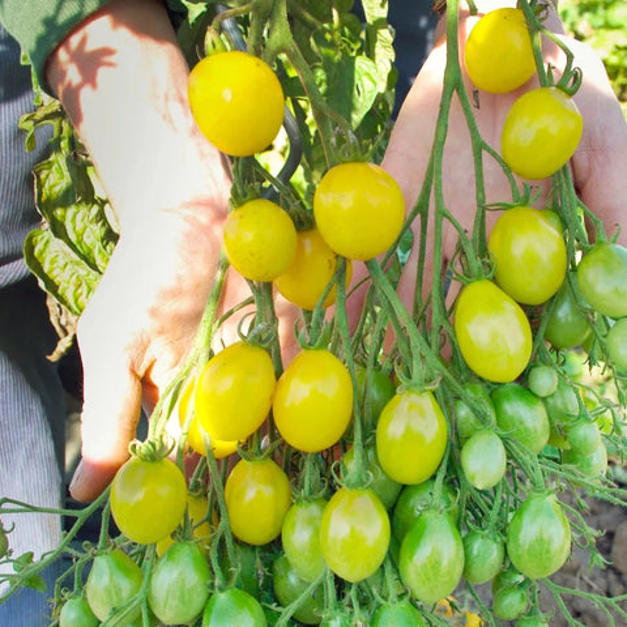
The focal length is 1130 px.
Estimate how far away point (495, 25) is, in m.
0.361
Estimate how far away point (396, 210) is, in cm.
31.4
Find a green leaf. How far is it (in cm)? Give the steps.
Location: (75, 210)
Opposite edges: (47, 158), (105, 268)
Size in the image = √((105 − 47)² + (268 − 158)²) = 124 px
True size ≈ 4.8 cm
Distance from the camera = focal length × true size ÷ size in the image = 1130 × 4.8 ÷ 124 = 43.7 cm
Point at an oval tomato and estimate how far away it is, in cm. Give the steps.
Location: (237, 102)
Opposite edges: (210, 55), (261, 149)
Size in the image = √((261 − 210)² + (149 − 55)²) = 107 px
True size ≈ 2.9 cm
Distance from the camera = focal length × true size ÷ size in the image = 1130 × 2.9 ÷ 107 = 30.6 cm
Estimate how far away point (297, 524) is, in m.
0.312
